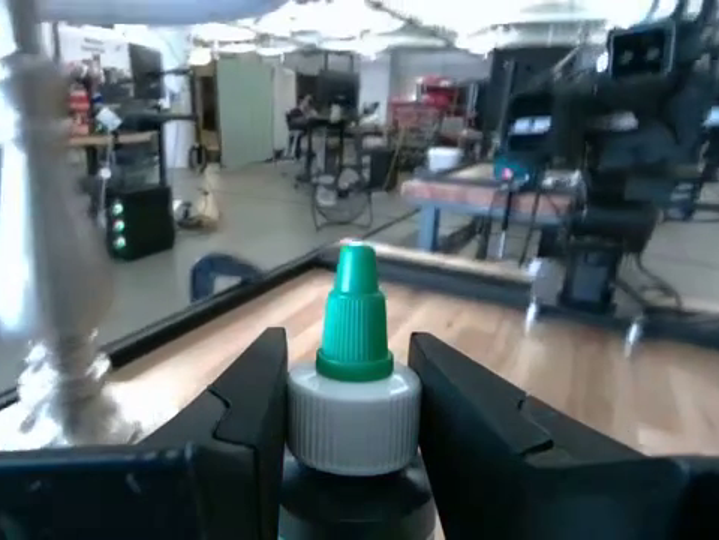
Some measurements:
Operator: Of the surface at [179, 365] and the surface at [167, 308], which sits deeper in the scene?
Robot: The surface at [167, 308]
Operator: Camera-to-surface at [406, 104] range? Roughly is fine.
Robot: 195 inches
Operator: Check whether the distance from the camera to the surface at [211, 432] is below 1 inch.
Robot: No
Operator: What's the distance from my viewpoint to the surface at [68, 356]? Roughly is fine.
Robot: 10 inches
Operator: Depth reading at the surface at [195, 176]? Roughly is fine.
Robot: 193 inches
